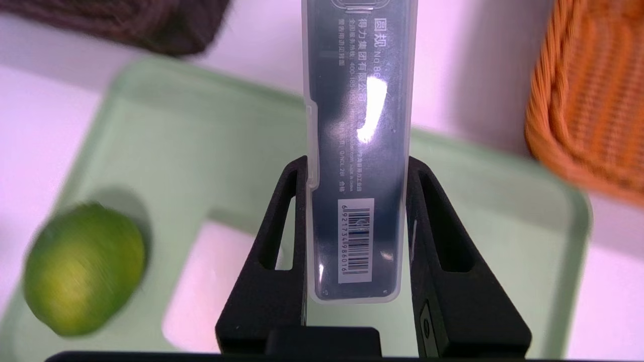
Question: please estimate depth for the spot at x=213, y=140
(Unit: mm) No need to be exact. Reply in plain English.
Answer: The camera is 265 mm from the spot at x=213, y=140.

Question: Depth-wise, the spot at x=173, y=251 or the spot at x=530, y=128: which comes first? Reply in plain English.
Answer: The spot at x=530, y=128 is closest.

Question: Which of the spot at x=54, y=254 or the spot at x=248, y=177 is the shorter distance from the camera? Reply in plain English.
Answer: The spot at x=54, y=254 sits closer.

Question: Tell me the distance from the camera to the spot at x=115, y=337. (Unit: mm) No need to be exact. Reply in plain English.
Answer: Approximately 242 mm.

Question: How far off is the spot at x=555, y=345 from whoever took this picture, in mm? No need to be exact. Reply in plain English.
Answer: Somewhere near 218 mm.

